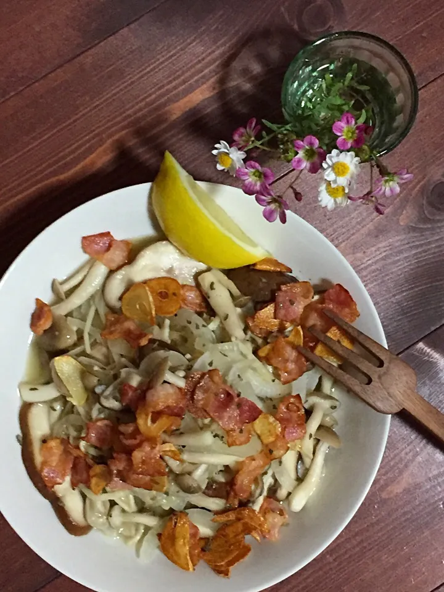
Input: What is the distance between the camera and the salad? Answer in centimeters.
Output: approximately 43.8 cm
Input: distance the lemon wedge at (199, 221) and the green glass tumbler at (370, 74)
Answer in centimeters.
Output: approximately 13.0 cm
Input: What's the z-distance of the green glass tumbler from the camera? Answer in centimeters.
Output: approximately 46.7 cm
Input: How far apart are the salad at (179, 400) and the point at (142, 109) in real space, point to point? Answer in centimeters.
Output: approximately 17.6 cm
Input: From this vantage point, how far off is the lemon wedge? Answer in centimeters.
Output: approximately 43.5 cm
